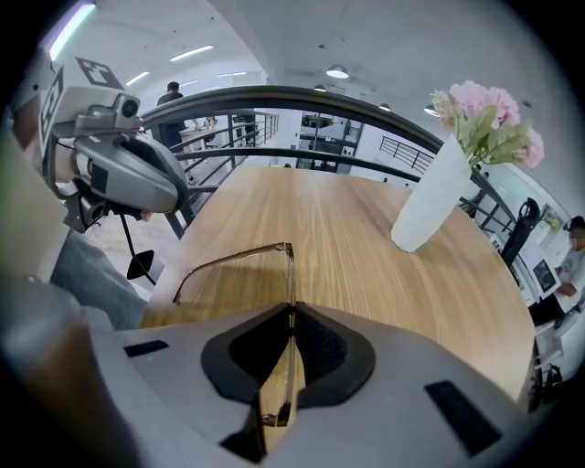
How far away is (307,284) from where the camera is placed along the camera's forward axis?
0.160 meters

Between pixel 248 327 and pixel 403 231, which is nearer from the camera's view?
pixel 248 327

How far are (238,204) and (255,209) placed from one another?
4.2cm

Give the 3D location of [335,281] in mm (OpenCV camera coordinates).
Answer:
(52, 61, 165)

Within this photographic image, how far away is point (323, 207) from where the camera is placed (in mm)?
278

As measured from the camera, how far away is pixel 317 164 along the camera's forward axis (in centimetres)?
532.3

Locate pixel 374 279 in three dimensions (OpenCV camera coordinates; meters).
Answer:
(0.111, 0.063, 0.171)

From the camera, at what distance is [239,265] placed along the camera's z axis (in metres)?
0.168

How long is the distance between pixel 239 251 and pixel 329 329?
155mm

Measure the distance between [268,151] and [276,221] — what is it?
406 mm

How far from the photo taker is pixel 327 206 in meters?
0.285

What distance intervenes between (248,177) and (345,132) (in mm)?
5927

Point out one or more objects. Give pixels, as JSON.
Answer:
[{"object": "glasses", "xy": [228, 259]}]

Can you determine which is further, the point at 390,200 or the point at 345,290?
the point at 390,200

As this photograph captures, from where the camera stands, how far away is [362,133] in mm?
4282

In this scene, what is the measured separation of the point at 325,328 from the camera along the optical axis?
66mm

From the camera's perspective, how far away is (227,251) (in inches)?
7.10

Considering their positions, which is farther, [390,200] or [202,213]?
[390,200]
